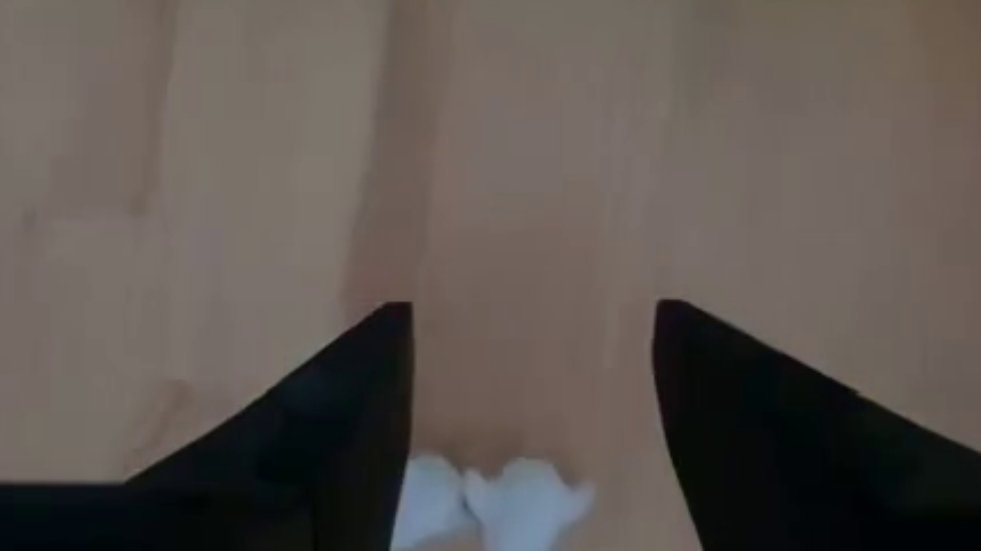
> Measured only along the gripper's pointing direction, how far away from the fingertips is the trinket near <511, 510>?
Roughly 0.017 m.
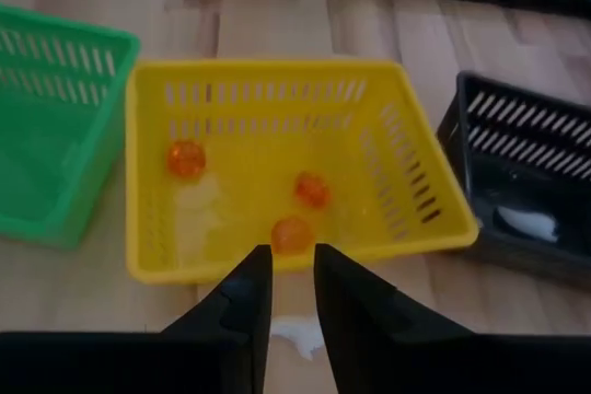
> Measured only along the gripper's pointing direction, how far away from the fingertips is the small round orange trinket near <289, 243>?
Roughly 0.079 m.
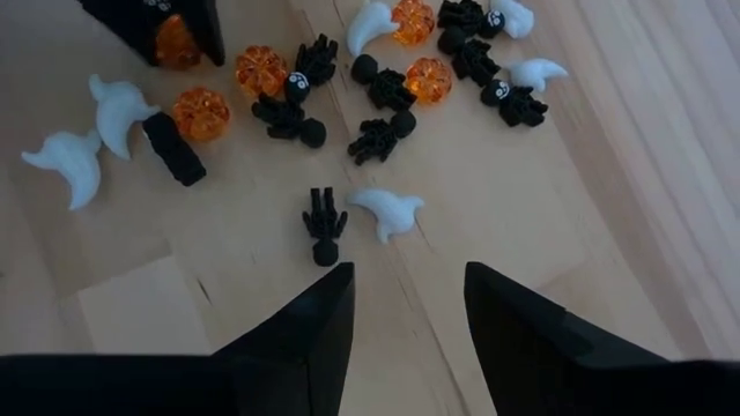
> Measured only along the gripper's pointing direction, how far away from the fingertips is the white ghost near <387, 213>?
Roughly 0.064 m.
